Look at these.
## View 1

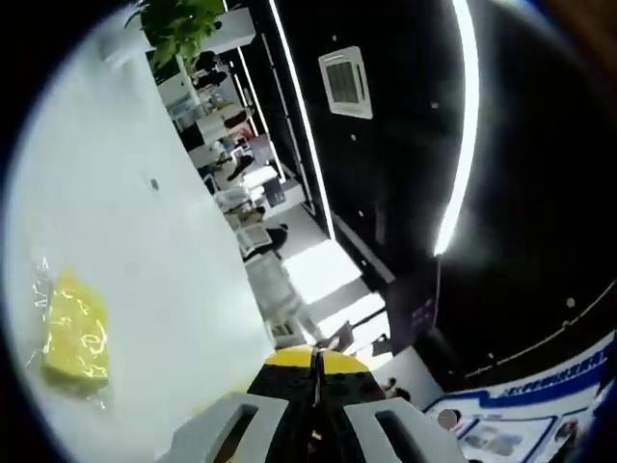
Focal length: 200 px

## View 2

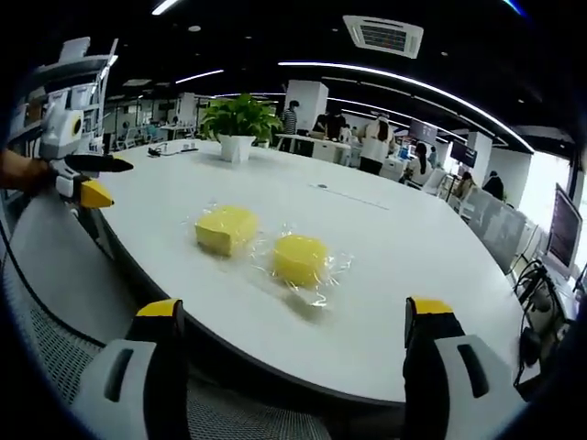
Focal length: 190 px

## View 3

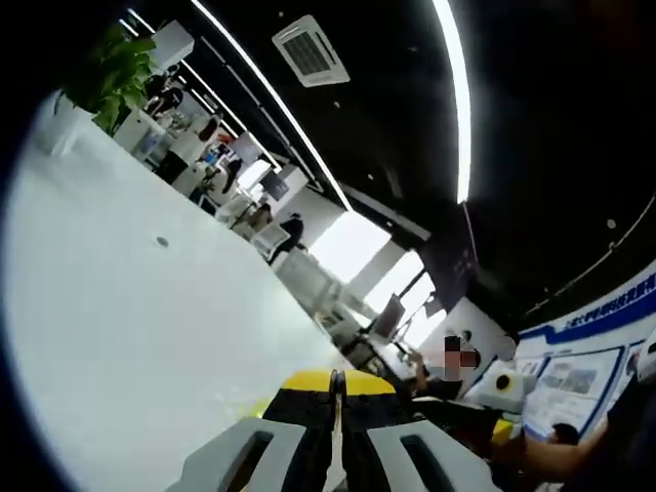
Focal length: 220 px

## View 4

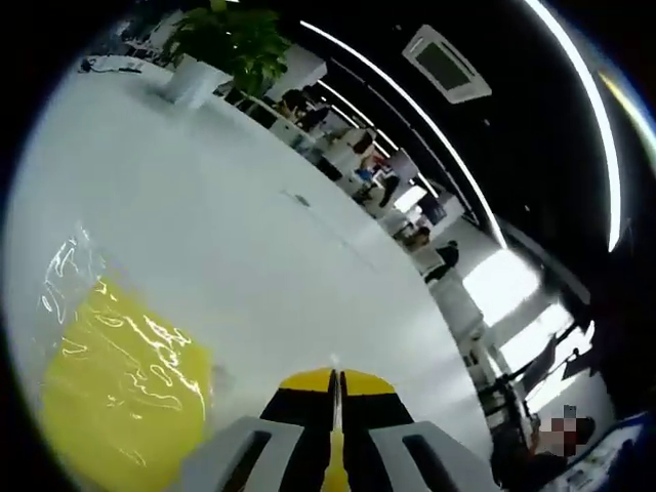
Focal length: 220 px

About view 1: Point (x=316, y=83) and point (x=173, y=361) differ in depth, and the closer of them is point (x=173, y=361).
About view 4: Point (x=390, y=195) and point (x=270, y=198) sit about 2.52 m from each other.
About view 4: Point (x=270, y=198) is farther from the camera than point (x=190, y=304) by 0.21 m.
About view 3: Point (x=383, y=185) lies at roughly 3.79 m from the camera.
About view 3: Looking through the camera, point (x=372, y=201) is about 4.61 m away.
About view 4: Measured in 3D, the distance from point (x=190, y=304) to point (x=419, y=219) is 3.75 m.
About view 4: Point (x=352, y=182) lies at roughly 2.86 m from the camera.
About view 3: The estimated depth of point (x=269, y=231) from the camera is 2.95 m.
